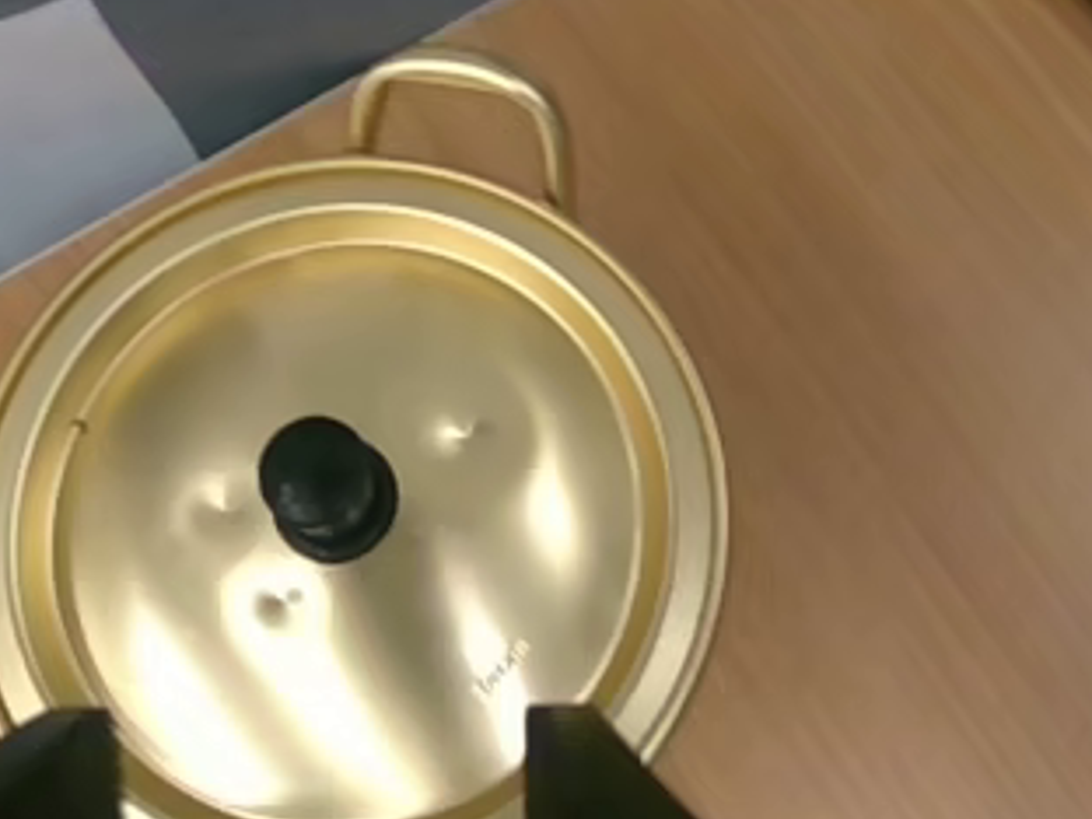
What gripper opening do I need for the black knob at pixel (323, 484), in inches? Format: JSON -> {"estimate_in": 1.0}
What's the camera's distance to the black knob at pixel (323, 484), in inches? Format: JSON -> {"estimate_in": 10.8}
